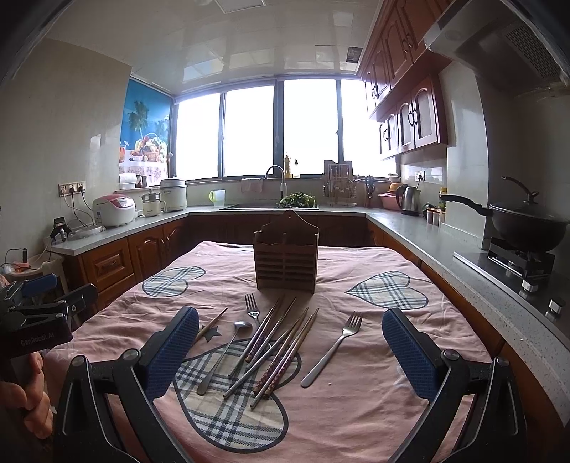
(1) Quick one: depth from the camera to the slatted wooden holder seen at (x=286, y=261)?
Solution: 502 mm
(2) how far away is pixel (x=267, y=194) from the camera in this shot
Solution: 2128 mm
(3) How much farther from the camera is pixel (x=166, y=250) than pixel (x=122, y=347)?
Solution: 1172 mm
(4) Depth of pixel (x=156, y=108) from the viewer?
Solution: 1827 mm
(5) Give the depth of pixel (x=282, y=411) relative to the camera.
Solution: 206 mm
